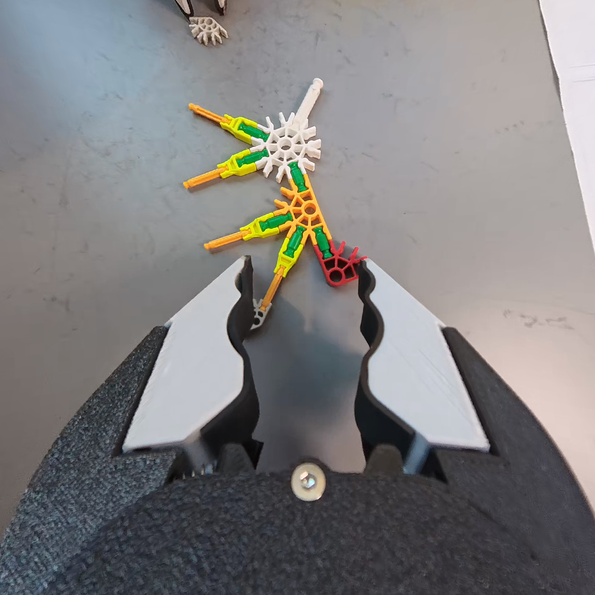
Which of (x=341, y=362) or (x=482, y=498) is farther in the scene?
(x=341, y=362)

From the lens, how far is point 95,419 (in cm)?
6.8

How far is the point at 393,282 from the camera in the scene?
113mm

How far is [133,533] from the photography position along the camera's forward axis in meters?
0.047

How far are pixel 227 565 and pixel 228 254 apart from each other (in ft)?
0.439

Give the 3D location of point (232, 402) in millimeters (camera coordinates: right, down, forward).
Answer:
(-15, 25, 70)

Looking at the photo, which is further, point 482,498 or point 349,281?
point 349,281

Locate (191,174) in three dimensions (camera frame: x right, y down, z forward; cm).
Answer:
(-5.8, -6.8, 16.4)

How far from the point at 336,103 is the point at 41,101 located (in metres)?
0.165

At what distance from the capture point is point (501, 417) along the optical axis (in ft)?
0.215

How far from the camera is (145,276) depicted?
16.0 centimetres

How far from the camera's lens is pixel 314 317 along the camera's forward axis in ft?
0.510

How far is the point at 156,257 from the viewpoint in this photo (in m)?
0.161

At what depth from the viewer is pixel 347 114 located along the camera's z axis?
0.165 m

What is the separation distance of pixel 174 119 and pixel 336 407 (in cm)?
18.0
